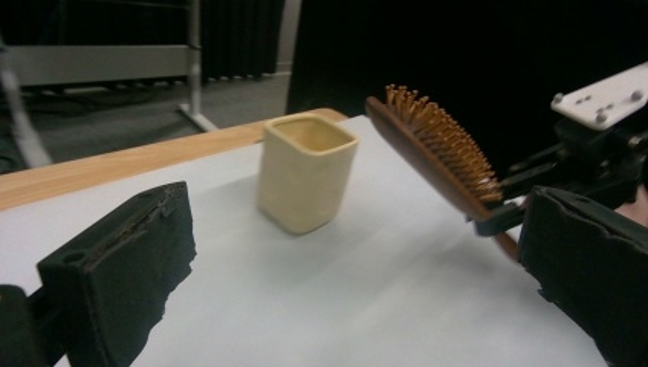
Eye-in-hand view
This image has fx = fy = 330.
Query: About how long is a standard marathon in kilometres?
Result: About 42 kilometres
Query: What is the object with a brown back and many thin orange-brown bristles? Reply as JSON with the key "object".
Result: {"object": "hairbrush"}
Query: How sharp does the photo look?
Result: The photo is a little soft and blurry.
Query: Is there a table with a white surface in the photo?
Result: Yes, there is.
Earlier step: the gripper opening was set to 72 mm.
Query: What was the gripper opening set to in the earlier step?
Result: 72 mm
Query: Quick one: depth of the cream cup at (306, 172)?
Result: Approximately 32.3 cm.
